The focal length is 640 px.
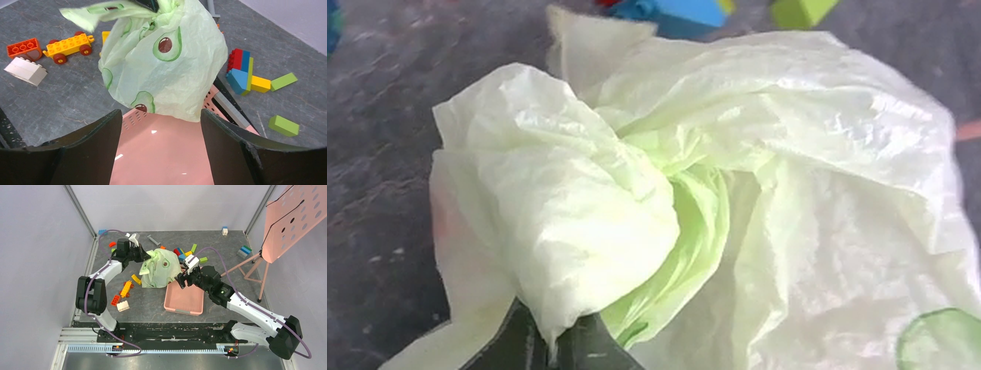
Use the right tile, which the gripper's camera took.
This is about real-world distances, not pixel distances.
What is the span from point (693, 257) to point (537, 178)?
0.157 feet

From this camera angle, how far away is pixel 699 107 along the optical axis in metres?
0.16

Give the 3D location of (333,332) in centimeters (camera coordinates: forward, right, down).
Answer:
(23.6, -12.6, 5.8)

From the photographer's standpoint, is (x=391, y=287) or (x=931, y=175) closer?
(x=931, y=175)

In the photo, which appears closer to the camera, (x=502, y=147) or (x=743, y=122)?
(x=502, y=147)

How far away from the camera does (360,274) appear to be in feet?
0.81

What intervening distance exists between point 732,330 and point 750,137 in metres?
0.05

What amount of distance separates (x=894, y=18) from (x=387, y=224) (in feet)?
1.52

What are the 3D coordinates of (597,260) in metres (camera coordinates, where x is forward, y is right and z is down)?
(0.121, -0.011, 0.015)

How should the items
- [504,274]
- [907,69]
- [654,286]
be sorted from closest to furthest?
[504,274], [654,286], [907,69]

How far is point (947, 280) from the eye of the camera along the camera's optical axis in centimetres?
19.0

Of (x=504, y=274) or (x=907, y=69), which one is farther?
(x=907, y=69)

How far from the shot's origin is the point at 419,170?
0.27 m

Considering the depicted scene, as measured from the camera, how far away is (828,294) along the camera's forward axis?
0.592 feet

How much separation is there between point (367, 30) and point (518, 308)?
19.3 centimetres

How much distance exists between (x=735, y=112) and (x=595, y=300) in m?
0.07

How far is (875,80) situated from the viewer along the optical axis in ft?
0.63

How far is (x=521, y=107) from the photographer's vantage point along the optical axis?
0.14 metres

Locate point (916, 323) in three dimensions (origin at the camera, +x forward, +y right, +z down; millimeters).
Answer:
(185, 71, 38)

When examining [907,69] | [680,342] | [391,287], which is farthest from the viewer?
[907,69]

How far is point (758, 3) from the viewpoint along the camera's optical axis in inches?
17.45

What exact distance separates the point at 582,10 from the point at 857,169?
0.668 feet

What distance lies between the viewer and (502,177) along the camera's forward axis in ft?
0.42
